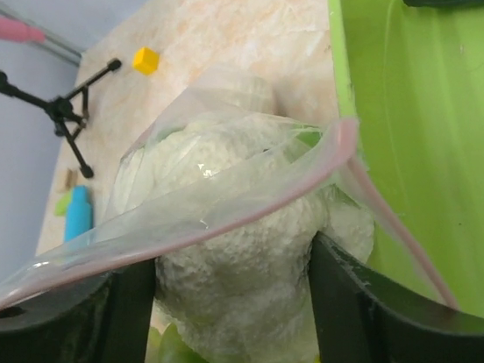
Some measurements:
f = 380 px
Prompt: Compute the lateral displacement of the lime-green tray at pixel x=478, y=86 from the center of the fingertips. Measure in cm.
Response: Should be 15.0 cm right.

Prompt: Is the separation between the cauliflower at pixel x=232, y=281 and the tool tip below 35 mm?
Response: yes

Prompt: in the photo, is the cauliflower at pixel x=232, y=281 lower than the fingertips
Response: Yes.

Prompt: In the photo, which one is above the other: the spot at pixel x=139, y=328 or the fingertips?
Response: In the photo, the fingertips are above the spot at pixel x=139, y=328.

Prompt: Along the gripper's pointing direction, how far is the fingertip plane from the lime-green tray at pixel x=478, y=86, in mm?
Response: Looks like 118 mm.

